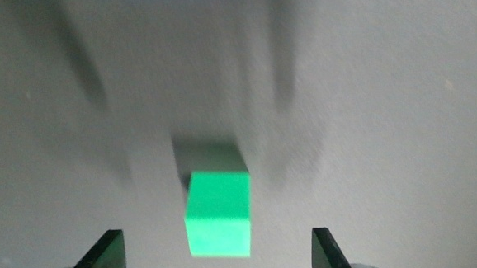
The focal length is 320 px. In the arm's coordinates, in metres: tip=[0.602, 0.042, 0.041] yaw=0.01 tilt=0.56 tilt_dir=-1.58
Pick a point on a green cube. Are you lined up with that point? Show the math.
Green cube: at (217, 212)
Where the gripper would land: (219, 238)
Error right in the image ≈ -0.001 m
Error up in the image ≈ 0.014 m
Image right, in the arm's axes = (cos(yaw), sin(yaw)) = (cos(0.01), sin(0.01)) = (1.000, 0.010)
Image up, in the arm's axes = (-sin(yaw), cos(yaw)) = (-0.010, 1.000)
Move = error right × image right + error up × image up = -0.001 × (1.000, 0.010) + 0.014 × (-0.010, 1.000) = (-0.001, 0.014) m
Goal = tip + move = (0.602, 0.042) + (-0.001, 0.014) = (0.601, 0.056) m
Distance to move = √((-0.001)² + 0.014²) = 0.014 m
Lined up (within 0.02 m)? 0.014 < 0.02, so yes
